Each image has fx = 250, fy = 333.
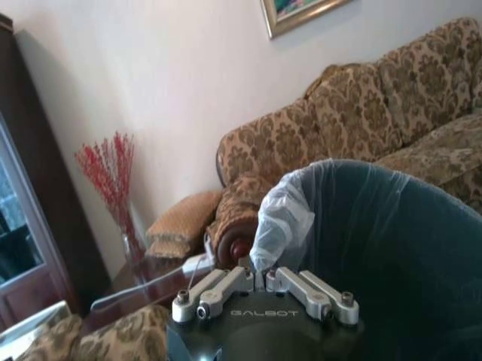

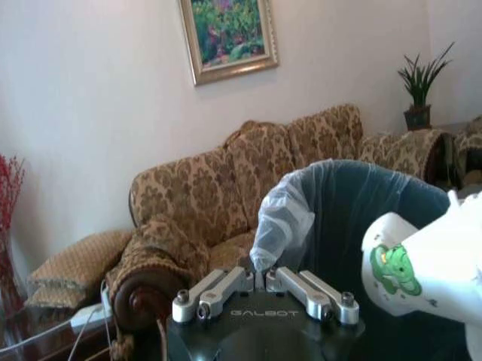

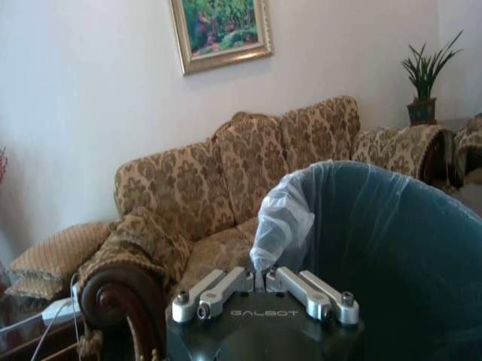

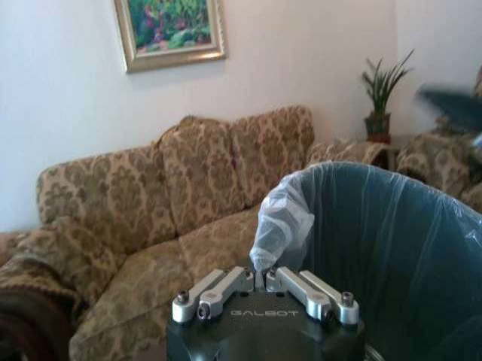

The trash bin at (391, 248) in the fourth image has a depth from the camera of 0.29 m.
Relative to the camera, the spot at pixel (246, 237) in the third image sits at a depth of 1.57 m.
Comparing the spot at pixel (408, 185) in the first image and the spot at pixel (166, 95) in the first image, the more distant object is the spot at pixel (166, 95) in the first image.
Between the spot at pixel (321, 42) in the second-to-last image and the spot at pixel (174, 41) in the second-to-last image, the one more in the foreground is the spot at pixel (174, 41) in the second-to-last image.
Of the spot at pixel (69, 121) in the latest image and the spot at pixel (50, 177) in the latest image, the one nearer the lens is the spot at pixel (50, 177) in the latest image.
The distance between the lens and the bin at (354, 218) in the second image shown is 0.29 m.
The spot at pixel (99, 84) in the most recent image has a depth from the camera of 1.77 m.
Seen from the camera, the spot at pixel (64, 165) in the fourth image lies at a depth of 1.50 m.
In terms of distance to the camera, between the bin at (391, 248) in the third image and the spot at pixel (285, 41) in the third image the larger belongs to the spot at pixel (285, 41) in the third image.
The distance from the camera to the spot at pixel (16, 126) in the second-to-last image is 1.66 m.
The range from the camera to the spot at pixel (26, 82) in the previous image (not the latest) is 1.66 m.
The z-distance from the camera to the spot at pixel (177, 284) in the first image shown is 1.33 m.
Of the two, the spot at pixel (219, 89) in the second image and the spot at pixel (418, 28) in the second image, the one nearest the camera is the spot at pixel (219, 89) in the second image.
